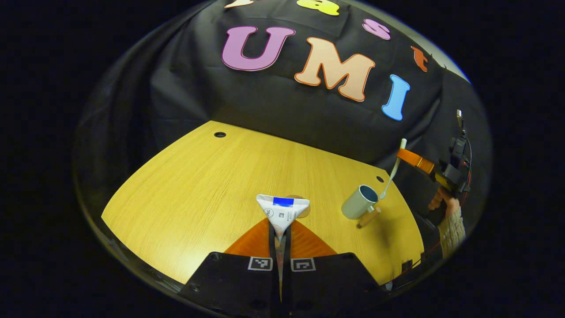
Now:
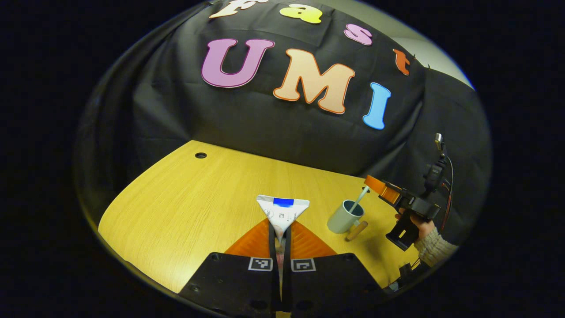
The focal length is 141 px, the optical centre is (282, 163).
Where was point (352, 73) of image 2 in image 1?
[372, 63]
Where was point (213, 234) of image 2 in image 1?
[230, 212]
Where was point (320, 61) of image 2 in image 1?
[340, 50]
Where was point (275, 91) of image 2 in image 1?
[296, 76]
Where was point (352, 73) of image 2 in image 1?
[372, 64]
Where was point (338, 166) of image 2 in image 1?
[355, 153]
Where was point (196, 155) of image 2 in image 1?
[215, 134]
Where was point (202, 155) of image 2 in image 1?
[221, 135]
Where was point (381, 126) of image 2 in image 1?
[399, 117]
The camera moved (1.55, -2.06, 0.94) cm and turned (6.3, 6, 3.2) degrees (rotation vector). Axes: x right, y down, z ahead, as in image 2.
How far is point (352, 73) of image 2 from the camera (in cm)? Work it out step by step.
In image 1: (372, 64)
Lens distortion: too large to triangulate
Depth ≈ 48.0 cm
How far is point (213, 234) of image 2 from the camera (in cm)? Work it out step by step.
In image 1: (230, 212)
Lens distortion: too large to triangulate
Depth ≈ 26.8 cm
